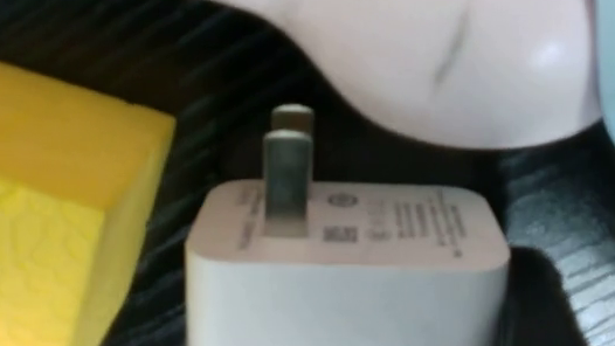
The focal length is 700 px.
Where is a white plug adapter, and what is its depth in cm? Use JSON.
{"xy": [350, 290], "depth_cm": 9.5}
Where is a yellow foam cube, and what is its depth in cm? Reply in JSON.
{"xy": [56, 207], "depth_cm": 8.6}
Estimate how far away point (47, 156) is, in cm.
9.4
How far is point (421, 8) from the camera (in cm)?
10.3
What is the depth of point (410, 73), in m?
0.106
